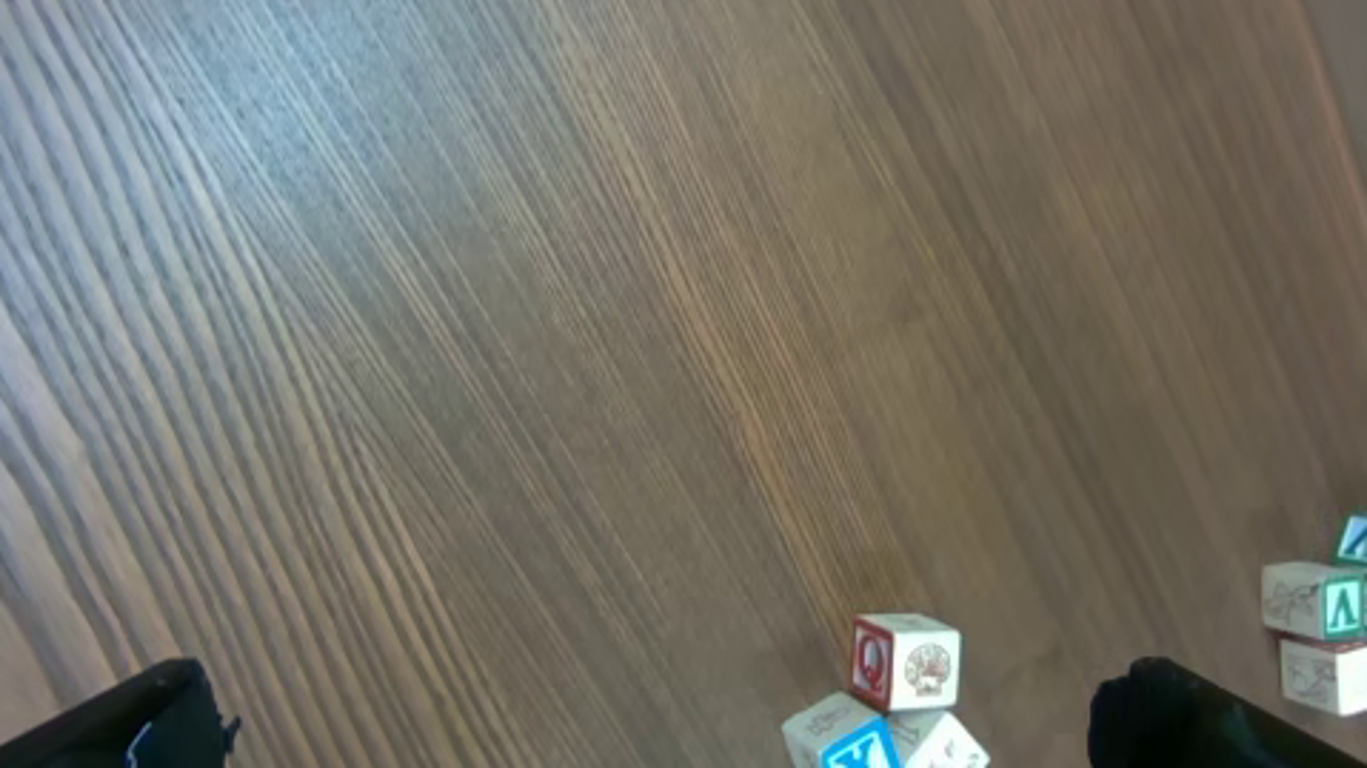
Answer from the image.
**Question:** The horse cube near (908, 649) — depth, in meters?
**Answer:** Its depth is about 0.350 meters.

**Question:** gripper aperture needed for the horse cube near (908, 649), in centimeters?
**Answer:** Close to 4.0 centimeters.

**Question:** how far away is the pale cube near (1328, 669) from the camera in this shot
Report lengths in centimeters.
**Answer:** The pale cube near (1328, 669) sits about 43.9 centimeters away.

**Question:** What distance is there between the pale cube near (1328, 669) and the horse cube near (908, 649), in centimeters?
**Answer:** 24.5 centimeters

